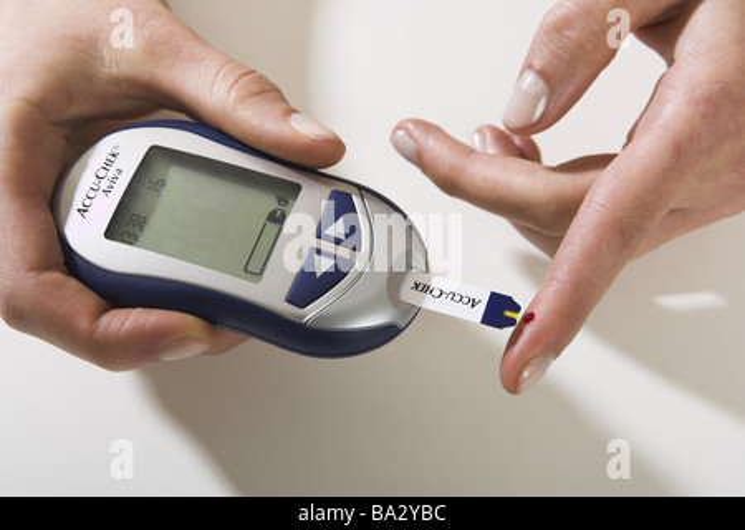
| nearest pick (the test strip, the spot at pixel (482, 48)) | test strip |
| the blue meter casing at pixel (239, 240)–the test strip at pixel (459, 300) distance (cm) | 5.6 |
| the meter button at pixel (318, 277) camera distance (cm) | 26.0 |
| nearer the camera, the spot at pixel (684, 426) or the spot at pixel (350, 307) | spot at pixel (350, 307) |
